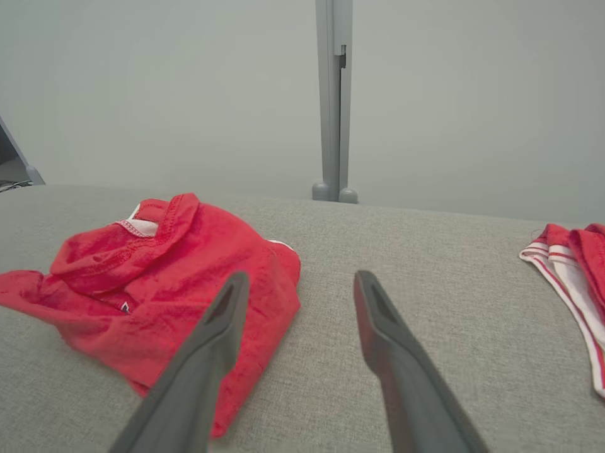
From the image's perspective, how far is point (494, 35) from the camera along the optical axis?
1.597ft

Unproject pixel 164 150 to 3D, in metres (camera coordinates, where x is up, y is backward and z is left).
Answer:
(0.199, -0.817, 0.362)

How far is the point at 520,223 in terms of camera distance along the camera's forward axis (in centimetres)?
34.1

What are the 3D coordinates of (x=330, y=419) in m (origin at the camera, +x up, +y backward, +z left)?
(-0.109, -0.167, -0.016)

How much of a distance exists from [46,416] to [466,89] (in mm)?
661

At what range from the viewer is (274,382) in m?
0.19

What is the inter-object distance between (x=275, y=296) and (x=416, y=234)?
0.619 ft

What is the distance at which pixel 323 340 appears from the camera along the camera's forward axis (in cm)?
21.1

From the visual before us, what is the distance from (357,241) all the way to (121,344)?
22.4 cm

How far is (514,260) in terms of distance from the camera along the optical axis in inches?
11.07

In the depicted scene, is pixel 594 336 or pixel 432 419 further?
pixel 594 336

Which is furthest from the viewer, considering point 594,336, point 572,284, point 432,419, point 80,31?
point 80,31

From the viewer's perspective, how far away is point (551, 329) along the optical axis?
8.34 inches

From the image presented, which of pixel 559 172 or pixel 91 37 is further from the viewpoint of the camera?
pixel 91 37

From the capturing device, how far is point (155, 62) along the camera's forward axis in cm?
68.9

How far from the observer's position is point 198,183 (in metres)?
0.84

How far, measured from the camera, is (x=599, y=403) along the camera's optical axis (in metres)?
0.17

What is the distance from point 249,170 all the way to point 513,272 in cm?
62.3

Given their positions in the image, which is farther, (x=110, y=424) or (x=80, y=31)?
(x=80, y=31)

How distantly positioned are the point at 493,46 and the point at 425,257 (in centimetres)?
41.0

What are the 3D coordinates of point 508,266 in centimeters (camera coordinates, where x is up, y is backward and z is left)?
(-3.6, -27.4, -18.2)

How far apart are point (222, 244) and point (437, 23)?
50.9 cm

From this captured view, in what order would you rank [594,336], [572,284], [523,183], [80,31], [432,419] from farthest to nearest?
[80,31], [523,183], [572,284], [594,336], [432,419]
